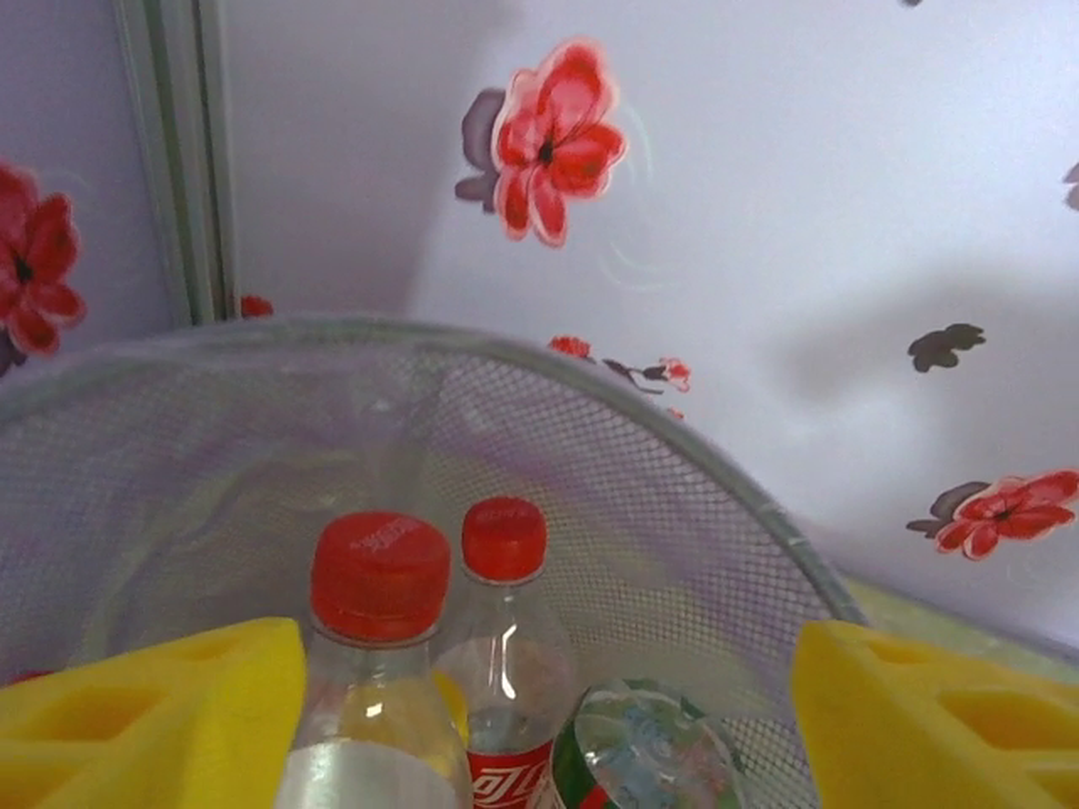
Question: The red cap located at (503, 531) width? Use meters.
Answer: 0.029

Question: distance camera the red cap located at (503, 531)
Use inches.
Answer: 9.0

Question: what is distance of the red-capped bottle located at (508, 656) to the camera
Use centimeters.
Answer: 23.3

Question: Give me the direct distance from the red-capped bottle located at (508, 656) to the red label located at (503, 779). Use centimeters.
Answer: 4.6

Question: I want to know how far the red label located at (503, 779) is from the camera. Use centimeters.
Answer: 23.7

